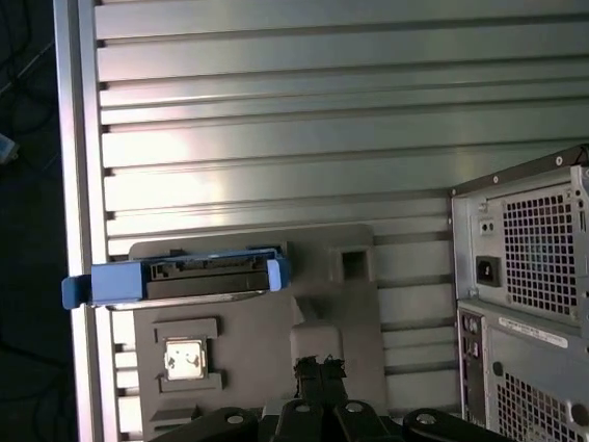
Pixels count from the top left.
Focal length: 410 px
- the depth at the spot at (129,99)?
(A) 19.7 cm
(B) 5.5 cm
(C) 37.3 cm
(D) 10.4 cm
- C
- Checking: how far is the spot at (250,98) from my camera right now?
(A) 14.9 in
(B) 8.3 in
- A
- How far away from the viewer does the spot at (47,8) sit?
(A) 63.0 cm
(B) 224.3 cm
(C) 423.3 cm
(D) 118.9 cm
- D
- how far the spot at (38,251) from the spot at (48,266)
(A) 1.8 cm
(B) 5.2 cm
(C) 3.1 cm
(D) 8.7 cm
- B
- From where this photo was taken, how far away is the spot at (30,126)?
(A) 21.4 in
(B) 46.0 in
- B
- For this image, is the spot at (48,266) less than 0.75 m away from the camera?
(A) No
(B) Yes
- A
